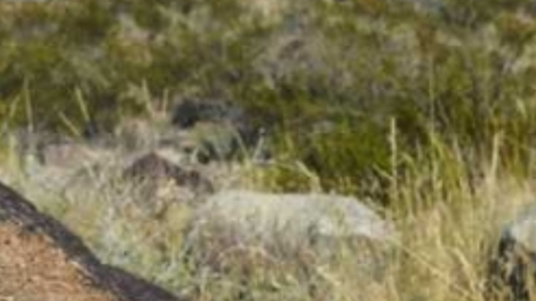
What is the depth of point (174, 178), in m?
8.109
